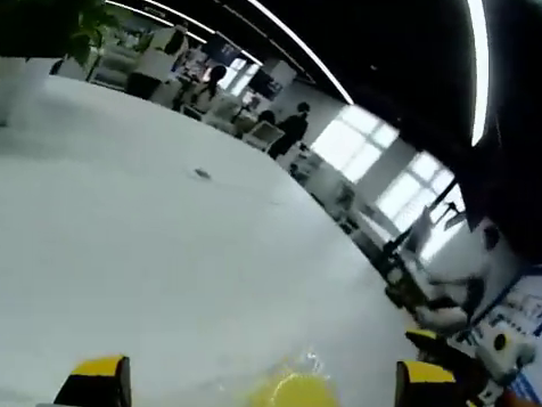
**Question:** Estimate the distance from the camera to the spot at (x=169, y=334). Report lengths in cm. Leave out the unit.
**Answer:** 17.2

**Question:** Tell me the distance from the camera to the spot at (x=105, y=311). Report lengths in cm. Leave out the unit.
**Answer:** 14.7

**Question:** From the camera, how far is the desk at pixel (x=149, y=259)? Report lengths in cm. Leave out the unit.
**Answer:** 23.0

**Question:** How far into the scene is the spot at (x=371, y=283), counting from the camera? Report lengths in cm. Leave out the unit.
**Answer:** 69.1

